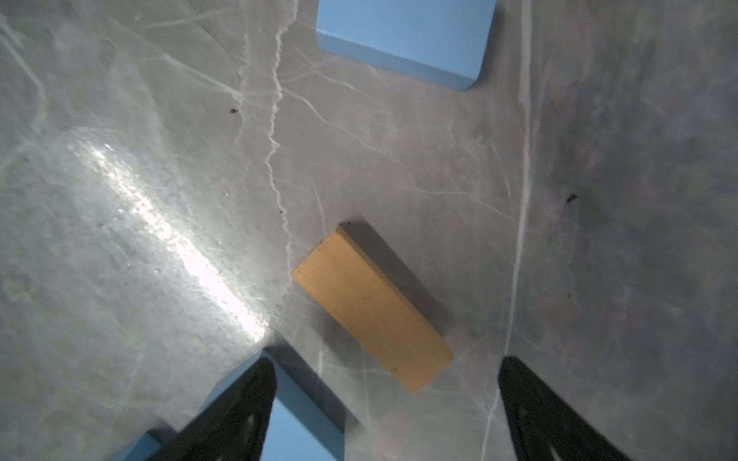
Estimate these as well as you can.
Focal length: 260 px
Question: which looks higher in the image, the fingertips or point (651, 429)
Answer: The fingertips.

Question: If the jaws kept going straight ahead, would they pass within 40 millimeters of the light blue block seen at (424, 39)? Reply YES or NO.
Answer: NO.

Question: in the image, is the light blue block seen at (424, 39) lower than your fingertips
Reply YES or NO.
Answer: NO.

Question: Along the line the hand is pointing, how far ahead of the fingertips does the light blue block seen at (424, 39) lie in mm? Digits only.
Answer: 49

